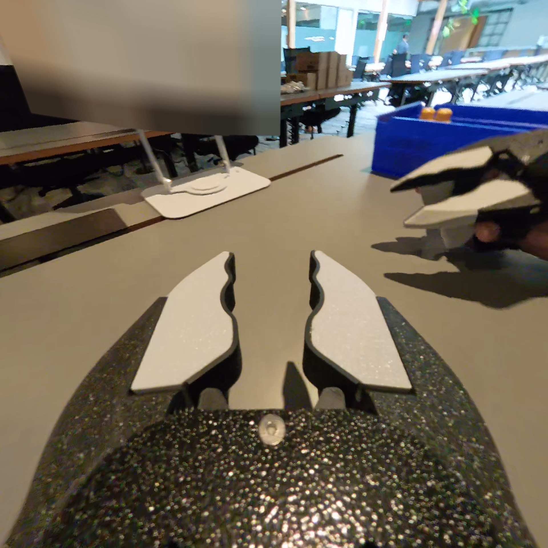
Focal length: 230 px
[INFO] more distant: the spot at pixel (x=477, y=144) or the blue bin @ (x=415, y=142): the blue bin @ (x=415, y=142)
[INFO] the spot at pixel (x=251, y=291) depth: 10.0 inches
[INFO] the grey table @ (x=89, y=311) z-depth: 9.5 inches
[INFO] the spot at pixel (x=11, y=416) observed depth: 6.7 inches
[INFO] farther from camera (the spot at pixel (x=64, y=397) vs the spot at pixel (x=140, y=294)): the spot at pixel (x=140, y=294)
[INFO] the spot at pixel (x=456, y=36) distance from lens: 192.7 inches
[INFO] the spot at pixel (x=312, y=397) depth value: 6.8 inches
